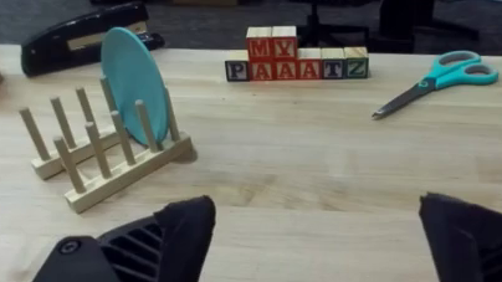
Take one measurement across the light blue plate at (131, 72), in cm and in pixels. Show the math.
Real span ≈ 11.0 cm
Opposite edges: (113, 28), (159, 141)
Apparent span = √((159 - 113)² + (141 - 28)²) = 122 px
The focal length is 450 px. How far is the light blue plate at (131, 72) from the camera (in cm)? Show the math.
Distance = focal length · real span / apparent span = 450 · 11.0 / 122 = 40.6 cm
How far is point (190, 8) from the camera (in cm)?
305.1
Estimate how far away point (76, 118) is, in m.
0.519
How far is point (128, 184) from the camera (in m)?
0.429
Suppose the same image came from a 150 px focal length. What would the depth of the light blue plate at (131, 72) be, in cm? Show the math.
Distance = focal length · real span / apparent span = 150 · 11.0 / 122 = 13.5 cm
